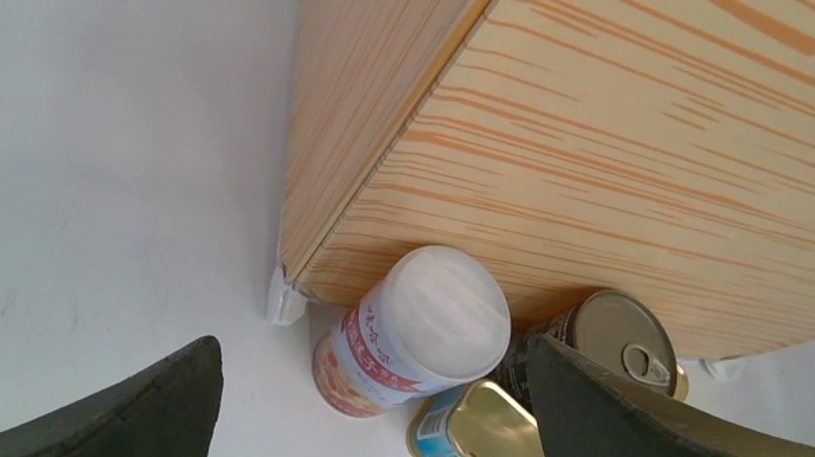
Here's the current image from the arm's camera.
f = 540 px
Operator: which way to nudge the arm for the white-lidded can, left or right
Robot: Right
Operator: Measure how far the white lid at [447, 310] is from the gripper's fingertips. [m]
Robot: Approx. 0.103 m
Operator: How far is it, along the gripper's heading, from the fingertips to the white-lidded can (m)?
Robot: Approx. 0.056 m
